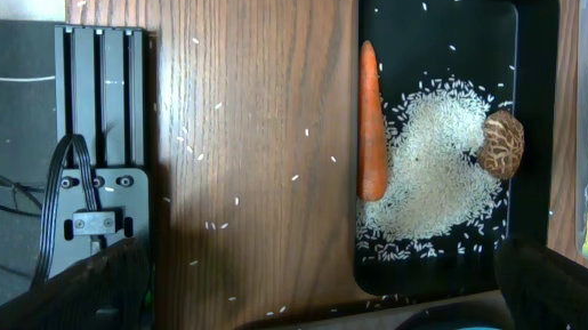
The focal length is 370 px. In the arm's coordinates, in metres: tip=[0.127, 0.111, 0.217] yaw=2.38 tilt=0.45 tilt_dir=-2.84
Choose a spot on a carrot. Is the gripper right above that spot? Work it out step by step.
Carrot: at (373, 157)
Spot straight below the gripper: (259, 146)
Error right in the image ≈ 0.093 m
Error up in the image ≈ -0.006 m
Image right, in the arm's axes = (cos(yaw), sin(yaw)) = (cos(2.38), sin(2.38)) = (-0.724, 0.690)
Image up, in the arm's axes = (-sin(yaw), cos(yaw)) = (-0.690, -0.724)
Move = error right × image right + error up × image up = 0.093 × (-0.724, 0.690) + (-0.006) × (-0.690, -0.724) = (-0.063, 0.069) m
New position = tip + move = (0.127, 0.111) + (-0.063, 0.069) = (0.064, 0.180) m
Distance to move = √((-0.063)² + 0.069²) = 0.093 m
Lined up (within 0.02 m)? 0.093 ≥ 0.02, so no
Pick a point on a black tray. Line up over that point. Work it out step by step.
Black tray: at (498, 23)
Spot straight below the gripper: (259, 146)
Error right in the image ≈ 0.226 m
Error up in the image ≈ 0.116 m
Image right, in the arm's axes = (cos(yaw), sin(yaw)) = (cos(2.38), sin(2.38)) = (-0.724, 0.690)
Image up, in the arm's axes = (-sin(yaw), cos(yaw)) = (-0.690, -0.724)
Move = error right × image right + error up × image up = 0.226 × (-0.724, 0.690) + 0.116 × (-0.690, -0.724) = (-0.244, 0.072) m
New position = tip + move = (0.127, 0.111) + (-0.244, 0.072) = (-0.117, 0.183) m
Distance to move = √((-0.244)² + 0.072²) = 0.254 m
Already lined up (within 0.02 m)? 0.254 ≥ 0.02, so no
